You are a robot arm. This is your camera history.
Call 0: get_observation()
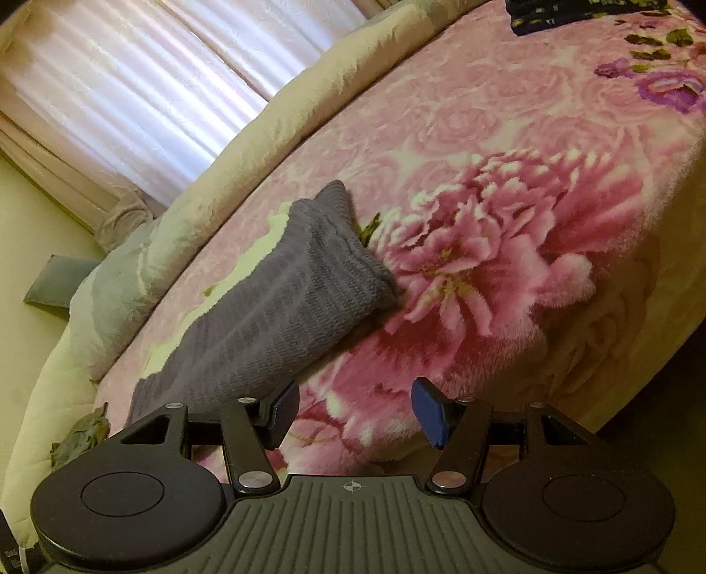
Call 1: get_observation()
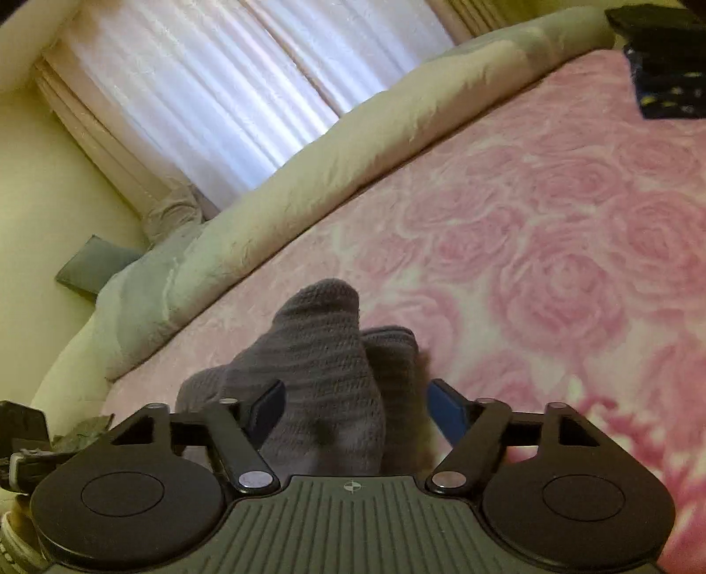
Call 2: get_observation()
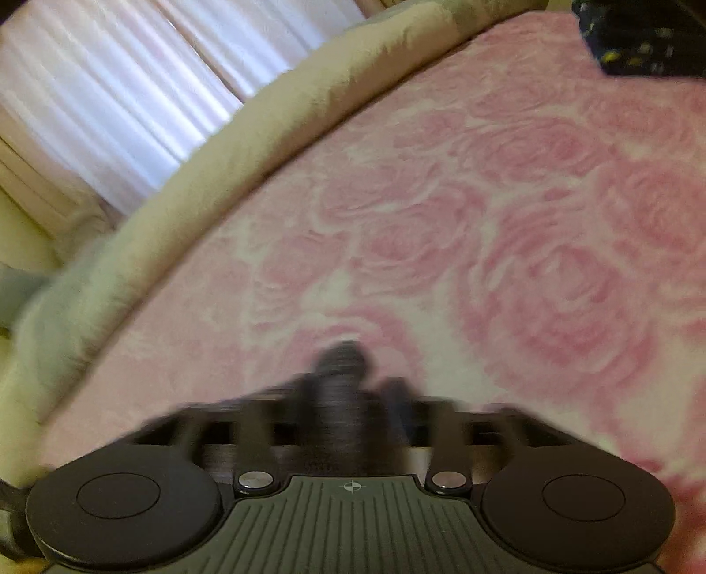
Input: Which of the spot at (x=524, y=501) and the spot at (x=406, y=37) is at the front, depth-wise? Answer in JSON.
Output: {"value": "spot at (x=524, y=501)"}
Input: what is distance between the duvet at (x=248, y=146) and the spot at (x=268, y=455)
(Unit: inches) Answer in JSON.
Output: {"value_in": 23.4}
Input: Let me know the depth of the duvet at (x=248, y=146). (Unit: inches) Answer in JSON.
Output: {"value_in": 20.9}
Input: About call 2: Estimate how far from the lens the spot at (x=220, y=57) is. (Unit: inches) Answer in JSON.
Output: {"value_in": 47.7}
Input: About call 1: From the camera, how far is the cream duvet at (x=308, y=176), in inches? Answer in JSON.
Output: {"value_in": 27.4}
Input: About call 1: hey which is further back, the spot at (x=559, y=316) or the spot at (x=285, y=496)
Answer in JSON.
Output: {"value": "spot at (x=559, y=316)"}
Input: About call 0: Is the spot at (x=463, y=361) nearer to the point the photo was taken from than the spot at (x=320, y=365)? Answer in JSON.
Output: {"value": true}
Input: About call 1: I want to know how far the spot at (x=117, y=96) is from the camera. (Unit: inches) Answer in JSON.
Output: {"value_in": 53.3}
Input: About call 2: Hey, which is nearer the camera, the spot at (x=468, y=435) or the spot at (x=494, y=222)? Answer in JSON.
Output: {"value": "spot at (x=468, y=435)"}
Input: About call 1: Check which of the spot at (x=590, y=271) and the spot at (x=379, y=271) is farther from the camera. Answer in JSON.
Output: {"value": "spot at (x=379, y=271)"}
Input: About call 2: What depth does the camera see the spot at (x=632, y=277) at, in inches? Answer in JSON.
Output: {"value_in": 5.5}
